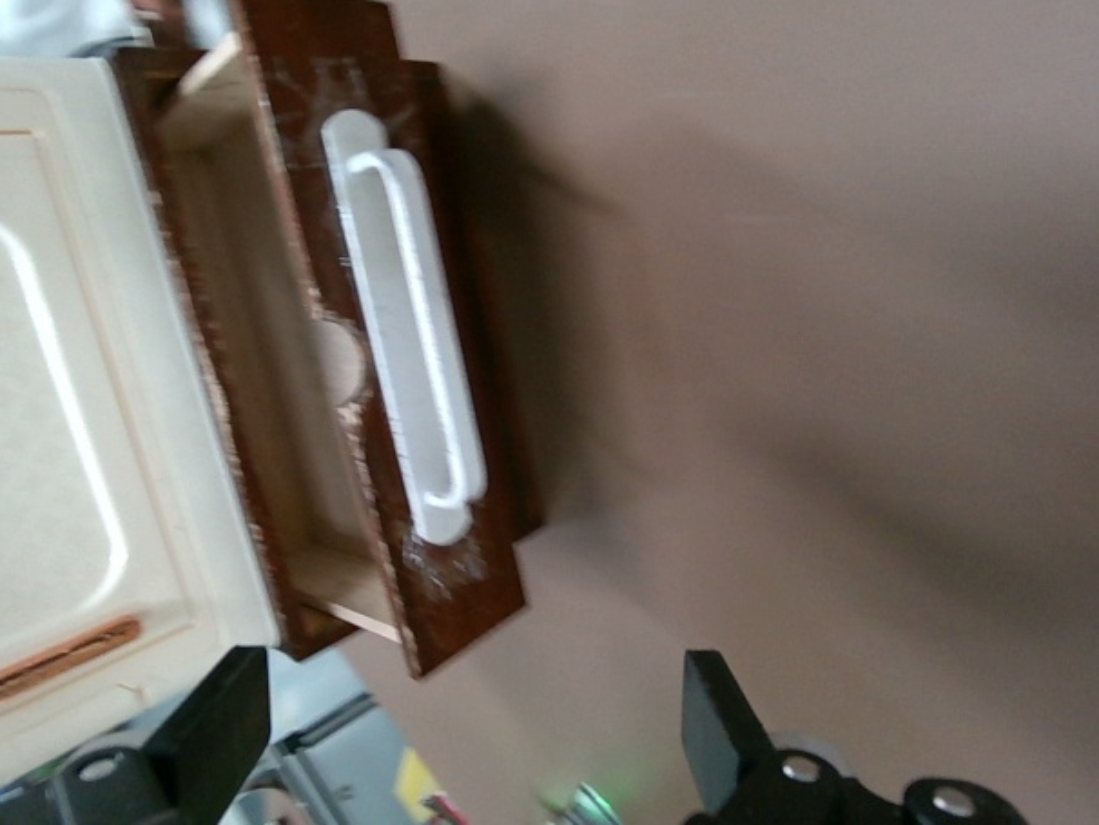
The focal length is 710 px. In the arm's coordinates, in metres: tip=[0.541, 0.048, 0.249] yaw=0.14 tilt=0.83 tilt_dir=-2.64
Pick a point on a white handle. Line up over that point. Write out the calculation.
White handle: at (414, 345)
Going straight down, the gripper lands at: (887, 348)
Gap right in the image ~ -0.155 m
Gap up in the image ~ 0.004 m
Image right, in the arm's axes = (cos(yaw), sin(yaw)) = (cos(0.14), sin(0.14)) = (0.990, 0.140)
Image up, in the arm's axes = (-sin(yaw), cos(yaw)) = (-0.140, 0.990)
Move = gap right * image right + gap up * image up = -0.155 * (0.990, 0.140) + 0.004 * (-0.140, 0.990) = (-0.154, -0.018) m
Target = tip + move = (0.541, 0.048) + (-0.154, -0.018) = (0.387, 0.030) m
Distance to move = sqrt((-0.154)**2 + (-0.018)**2) = 0.155 m
Lined up to begin with (within 0.02 m)? 0.155 >= 0.02, so no
